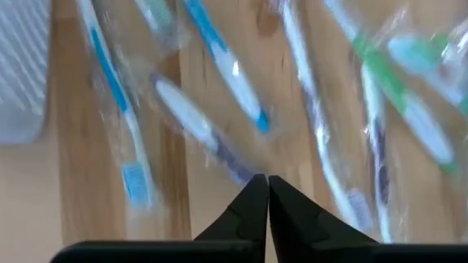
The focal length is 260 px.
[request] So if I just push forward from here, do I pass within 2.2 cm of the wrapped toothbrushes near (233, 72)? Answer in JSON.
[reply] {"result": false}
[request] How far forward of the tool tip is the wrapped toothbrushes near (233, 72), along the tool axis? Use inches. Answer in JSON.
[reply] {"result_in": 3.7}
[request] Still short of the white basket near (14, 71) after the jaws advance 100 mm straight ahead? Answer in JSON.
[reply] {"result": false}
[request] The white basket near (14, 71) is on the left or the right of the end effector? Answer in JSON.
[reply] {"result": "left"}
